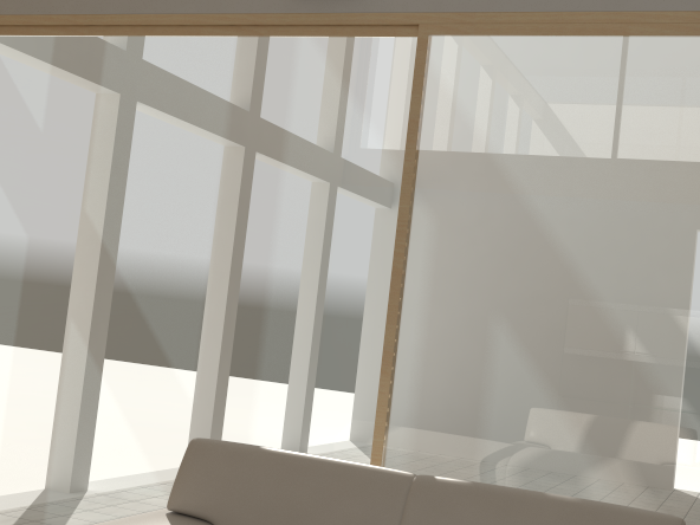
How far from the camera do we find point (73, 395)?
507 centimetres

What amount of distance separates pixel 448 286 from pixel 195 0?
1.87 meters

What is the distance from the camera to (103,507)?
4945mm

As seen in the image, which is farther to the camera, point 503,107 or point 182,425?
point 182,425

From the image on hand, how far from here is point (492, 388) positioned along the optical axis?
4.27 meters

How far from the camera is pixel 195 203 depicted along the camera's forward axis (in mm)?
4917

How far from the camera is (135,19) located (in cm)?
512

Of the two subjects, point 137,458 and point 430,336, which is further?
point 137,458

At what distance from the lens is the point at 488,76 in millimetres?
4408

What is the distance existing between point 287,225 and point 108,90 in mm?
1213

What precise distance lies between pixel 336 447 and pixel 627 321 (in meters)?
1.35

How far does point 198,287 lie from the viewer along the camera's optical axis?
16.0 feet

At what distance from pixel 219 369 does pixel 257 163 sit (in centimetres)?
95

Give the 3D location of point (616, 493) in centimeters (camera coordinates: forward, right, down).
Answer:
(404, 103, 90)

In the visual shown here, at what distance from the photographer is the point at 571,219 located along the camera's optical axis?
4.21 meters

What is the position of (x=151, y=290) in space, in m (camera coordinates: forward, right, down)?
(4.96, -0.93, 0.13)

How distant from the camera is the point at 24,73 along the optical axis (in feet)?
17.6

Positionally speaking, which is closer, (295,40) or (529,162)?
(529,162)

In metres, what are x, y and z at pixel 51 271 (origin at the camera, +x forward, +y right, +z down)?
(5.19, -1.47, 0.04)

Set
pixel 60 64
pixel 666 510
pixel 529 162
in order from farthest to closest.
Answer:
pixel 60 64 → pixel 529 162 → pixel 666 510

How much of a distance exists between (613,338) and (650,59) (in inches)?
44.2

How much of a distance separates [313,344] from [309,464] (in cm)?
101

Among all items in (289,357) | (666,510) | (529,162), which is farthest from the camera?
(289,357)
